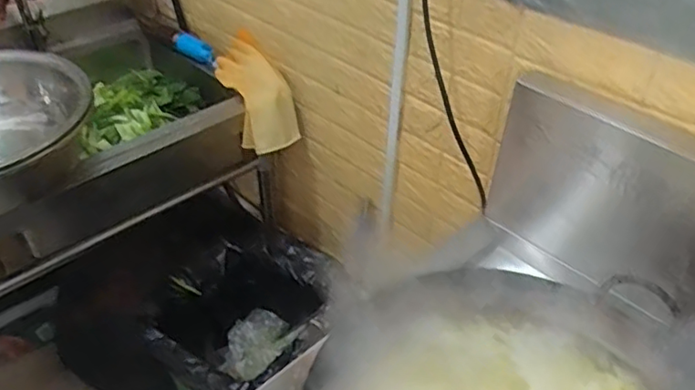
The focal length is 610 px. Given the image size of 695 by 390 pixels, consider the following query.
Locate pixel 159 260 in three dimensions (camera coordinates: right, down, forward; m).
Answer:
(-0.496, 0.172, 1.609)

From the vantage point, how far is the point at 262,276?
1313 mm

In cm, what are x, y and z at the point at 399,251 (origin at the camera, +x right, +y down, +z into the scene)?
(10.3, 11.0, 120.3)

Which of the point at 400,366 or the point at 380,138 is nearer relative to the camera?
the point at 400,366

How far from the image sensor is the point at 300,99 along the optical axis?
3.909 ft

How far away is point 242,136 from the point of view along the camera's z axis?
117.7 cm

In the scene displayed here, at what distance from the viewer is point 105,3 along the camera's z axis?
47.54 inches

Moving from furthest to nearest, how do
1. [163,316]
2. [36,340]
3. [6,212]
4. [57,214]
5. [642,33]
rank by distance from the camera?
[36,340], [163,316], [57,214], [6,212], [642,33]

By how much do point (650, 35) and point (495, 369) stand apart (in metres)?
0.43

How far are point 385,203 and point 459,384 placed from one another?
0.59 metres

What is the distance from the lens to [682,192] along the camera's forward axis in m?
0.68

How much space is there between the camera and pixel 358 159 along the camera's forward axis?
1.21m

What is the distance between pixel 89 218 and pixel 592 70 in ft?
2.87

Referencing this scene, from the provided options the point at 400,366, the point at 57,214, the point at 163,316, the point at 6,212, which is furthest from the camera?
the point at 163,316

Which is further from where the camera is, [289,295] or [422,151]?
[289,295]

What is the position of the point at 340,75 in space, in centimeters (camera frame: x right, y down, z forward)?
(-1.3, -22.2, 112.9)

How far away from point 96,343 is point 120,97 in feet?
2.00

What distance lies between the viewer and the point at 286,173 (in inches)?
51.67

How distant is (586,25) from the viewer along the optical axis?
774 millimetres

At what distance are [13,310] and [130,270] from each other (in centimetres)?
29.1

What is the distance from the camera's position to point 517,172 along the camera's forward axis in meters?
0.88

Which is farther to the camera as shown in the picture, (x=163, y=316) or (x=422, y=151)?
(x=163, y=316)

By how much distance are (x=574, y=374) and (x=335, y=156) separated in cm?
69.5
